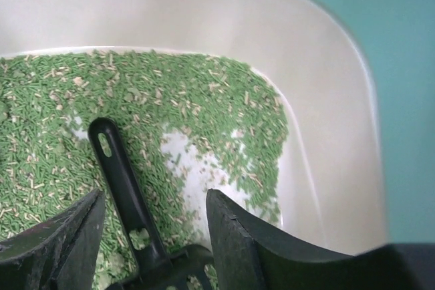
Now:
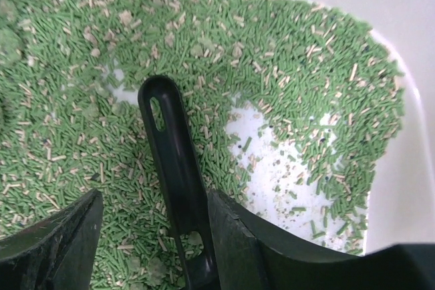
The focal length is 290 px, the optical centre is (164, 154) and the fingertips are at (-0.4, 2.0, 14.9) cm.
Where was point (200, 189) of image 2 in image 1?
[139, 197]
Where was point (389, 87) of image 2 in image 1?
[272, 105]
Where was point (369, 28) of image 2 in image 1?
[249, 66]
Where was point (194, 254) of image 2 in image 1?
[145, 246]
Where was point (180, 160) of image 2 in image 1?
[124, 176]
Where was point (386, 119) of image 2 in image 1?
[275, 128]
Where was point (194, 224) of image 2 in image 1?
[140, 223]
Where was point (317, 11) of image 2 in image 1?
[210, 60]
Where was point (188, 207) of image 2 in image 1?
[134, 211]
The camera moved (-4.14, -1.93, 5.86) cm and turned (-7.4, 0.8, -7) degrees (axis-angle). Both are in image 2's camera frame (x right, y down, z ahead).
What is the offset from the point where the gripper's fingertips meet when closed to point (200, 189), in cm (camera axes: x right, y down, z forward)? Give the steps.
Same point in image 1: (139, 197)
Lens distortion: small
With the camera's turn undone = (139, 197) rotated by (7.4, -0.8, 7) degrees = (132, 156)
Disparity in x = 132 - 200 = -68 px
Pixels from centre = 132 - 164 = -32 px
Depth = (focal length * move right - pixels from centre * move ahead) / disparity = (290 * (-4.14) - (-32) * 5.86) / (-68) = (-1200.6 - (-187.52)) / (-68) = -1013.08 / (-68) = 14.9 cm
Right of the camera = (x - centre x) * depth / focal length = (200 - 164) * 14.9 / 290 = 1.8 cm
Down from the camera = (y - centre y) * depth / focal length = (189 - 154) * 14.9 / 290 = 1.8 cm
Offset = (right, down, depth) - fingertips = (1.8, 1.8, 14.9) - (-0.4, 2.0, 14.9) = (2.2, -0.2, 0.0) cm
Would the fingertips close on that exact spot? maybe
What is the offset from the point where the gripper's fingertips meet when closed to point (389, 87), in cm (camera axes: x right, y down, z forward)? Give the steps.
Same point in image 1: (272, 105)
Lens distortion: small
With the camera's turn undone = (272, 105) rotated by (7.4, -0.8, 7) degrees = (278, 80)
Disparity in x = 278 - 389 = -111 px
Pixels from centre = 278 - 164 = 114 px
Depth = (focal length * move right - pixels from centre * move ahead) / disparity = (290 * (-4.14) - 114 * 5.86) / (-111) = (-1200.6 - 668.04) / (-111) = -1868.64 / (-111) = 16.8 cm
Right of the camera ~ 13.3 cm
Down from the camera ~ -3.9 cm
Offset = (right, down, depth) - fingertips = (13.3, -3.9, 16.8) - (-0.4, 2.0, 14.9) = (13.7, -5.9, 1.9) cm
Would the fingertips close on that exact spot? no
